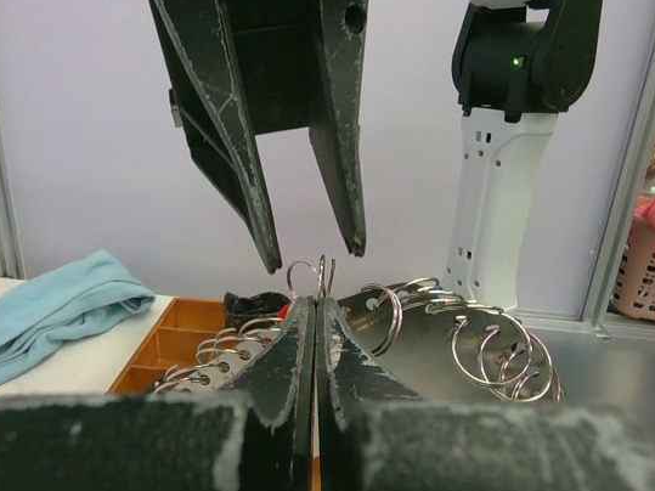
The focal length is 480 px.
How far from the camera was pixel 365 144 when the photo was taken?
0.737 m

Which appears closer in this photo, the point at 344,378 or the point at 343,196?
the point at 344,378

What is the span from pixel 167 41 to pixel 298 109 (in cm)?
6.5

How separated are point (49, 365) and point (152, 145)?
14.53 inches

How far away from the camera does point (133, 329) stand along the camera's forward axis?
0.680 meters

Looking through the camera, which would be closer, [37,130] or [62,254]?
[37,130]

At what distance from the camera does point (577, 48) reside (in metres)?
0.355

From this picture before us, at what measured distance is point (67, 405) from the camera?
0.033m

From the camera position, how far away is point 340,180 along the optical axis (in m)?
0.170

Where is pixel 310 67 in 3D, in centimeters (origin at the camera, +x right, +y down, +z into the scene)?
(-0.7, -7.2, 19.1)

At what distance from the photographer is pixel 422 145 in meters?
0.730

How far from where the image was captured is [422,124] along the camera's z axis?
721mm

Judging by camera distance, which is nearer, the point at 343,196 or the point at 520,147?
the point at 343,196

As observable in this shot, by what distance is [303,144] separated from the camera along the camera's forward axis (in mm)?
741

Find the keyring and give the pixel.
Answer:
(492, 357)

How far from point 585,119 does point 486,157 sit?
39.0 centimetres

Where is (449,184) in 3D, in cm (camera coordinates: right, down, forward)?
(19.1, -9.7, 74.7)

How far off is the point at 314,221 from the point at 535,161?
0.435m
